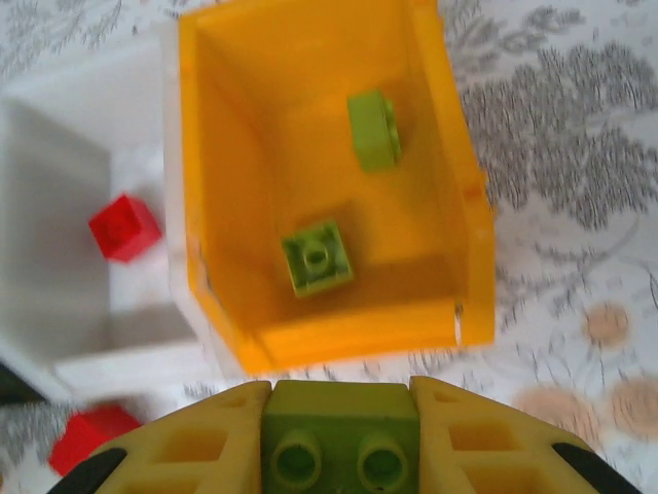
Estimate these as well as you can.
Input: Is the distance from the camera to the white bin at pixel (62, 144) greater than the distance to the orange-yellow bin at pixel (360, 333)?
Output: Yes.
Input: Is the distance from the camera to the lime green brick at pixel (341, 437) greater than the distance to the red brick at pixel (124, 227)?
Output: No.
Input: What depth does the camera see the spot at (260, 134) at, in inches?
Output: 9.9in.
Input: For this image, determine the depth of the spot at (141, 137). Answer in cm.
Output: 27.9cm.
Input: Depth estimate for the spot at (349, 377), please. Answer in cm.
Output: 22.0cm.
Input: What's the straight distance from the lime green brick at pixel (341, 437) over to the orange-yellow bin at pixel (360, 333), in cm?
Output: 11.6cm.
